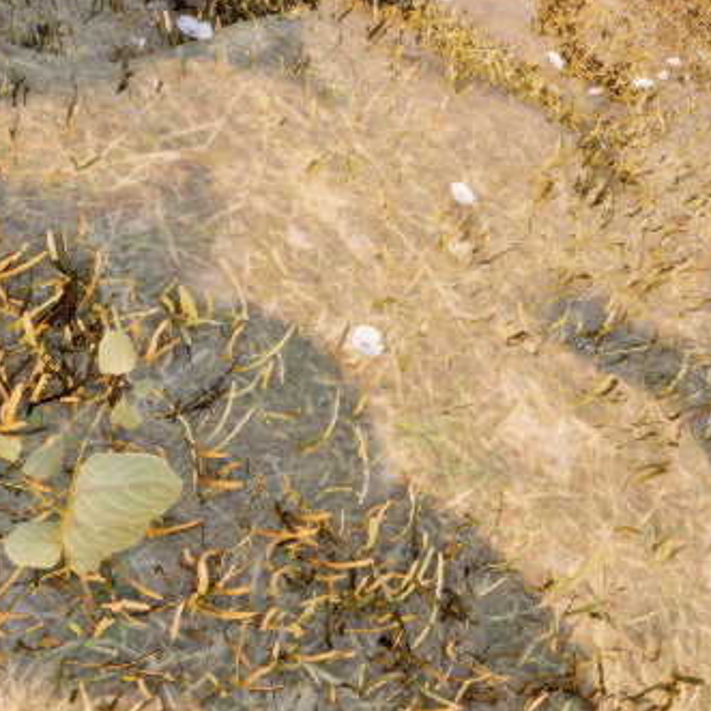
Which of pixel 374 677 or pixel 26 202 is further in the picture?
pixel 26 202

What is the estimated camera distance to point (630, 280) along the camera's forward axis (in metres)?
5.75

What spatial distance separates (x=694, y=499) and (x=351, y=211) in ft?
10.6

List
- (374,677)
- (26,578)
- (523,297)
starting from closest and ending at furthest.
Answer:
(26,578)
(374,677)
(523,297)

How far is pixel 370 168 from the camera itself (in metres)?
5.32

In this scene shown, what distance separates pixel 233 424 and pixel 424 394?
4.11ft

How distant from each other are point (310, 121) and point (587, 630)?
4023 mm

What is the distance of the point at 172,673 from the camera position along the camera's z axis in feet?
10.5

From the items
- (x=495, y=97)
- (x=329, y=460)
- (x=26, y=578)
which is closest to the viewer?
(x=26, y=578)

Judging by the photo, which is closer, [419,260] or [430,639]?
[430,639]

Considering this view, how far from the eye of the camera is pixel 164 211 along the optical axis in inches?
171

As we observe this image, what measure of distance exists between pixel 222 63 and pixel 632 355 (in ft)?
13.3

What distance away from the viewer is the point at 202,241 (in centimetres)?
435

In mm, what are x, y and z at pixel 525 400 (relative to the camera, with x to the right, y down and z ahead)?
(1182, 293, 4749)

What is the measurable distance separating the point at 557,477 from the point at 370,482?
1.34 meters

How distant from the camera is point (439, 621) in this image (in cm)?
373

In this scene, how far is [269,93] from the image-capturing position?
5.32m

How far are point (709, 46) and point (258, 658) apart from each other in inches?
442

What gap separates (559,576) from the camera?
13.6ft

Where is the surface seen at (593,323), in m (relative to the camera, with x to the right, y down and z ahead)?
(1.98, -0.28, 5.58)

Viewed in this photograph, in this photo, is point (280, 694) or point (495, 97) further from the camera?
point (495, 97)

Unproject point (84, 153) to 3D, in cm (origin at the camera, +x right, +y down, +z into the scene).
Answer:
(-172, -130, 436)

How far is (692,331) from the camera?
6193mm
